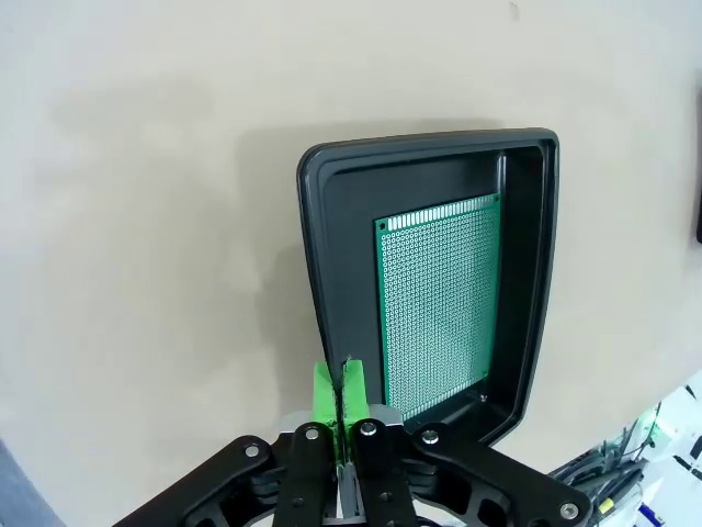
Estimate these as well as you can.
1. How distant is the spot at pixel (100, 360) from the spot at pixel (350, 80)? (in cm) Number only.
19.4
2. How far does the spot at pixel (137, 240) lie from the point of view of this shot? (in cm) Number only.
17.0
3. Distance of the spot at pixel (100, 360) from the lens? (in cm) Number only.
18.1
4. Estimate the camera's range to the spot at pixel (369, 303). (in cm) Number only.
17.1
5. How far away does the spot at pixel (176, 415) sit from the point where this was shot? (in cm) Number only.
20.3
